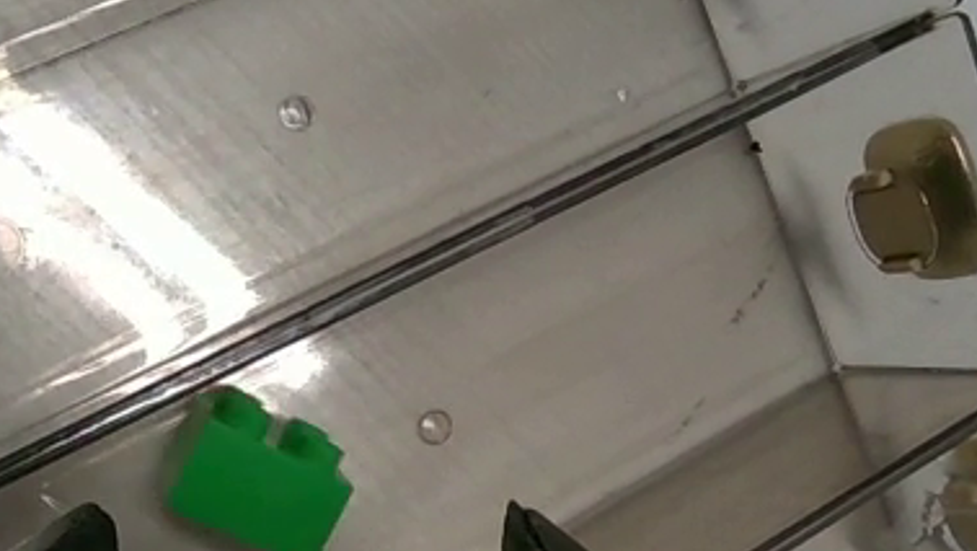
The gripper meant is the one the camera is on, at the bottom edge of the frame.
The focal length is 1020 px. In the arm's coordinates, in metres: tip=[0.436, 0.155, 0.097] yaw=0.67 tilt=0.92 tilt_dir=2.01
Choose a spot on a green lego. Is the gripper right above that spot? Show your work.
Green lego: at (277, 495)
Going straight down, the gripper lands at: (247, 504)
Gap right in the image ~ 0.005 m
Gap up in the image ~ 0.001 m
Image right, in the arm's axes = (cos(yaw), sin(yaw)) = (cos(0.67), sin(0.67)) = (0.784, 0.621)
Image up, in the arm's axes = (-sin(yaw), cos(yaw)) = (-0.621, 0.784)
Move = gap right * image right + gap up * image up = 0.005 * (0.784, 0.621) + 0.001 * (-0.621, 0.784) = (0.003, 0.004) m
Goal = tip + move = (0.436, 0.155) + (0.003, 0.004) = (0.439, 0.159) m
Distance to move = sqrt(0.003**2 + 0.004**2) = 0.005 m
Lined up (within 0.02 m)? 0.005 < 0.02, so yes
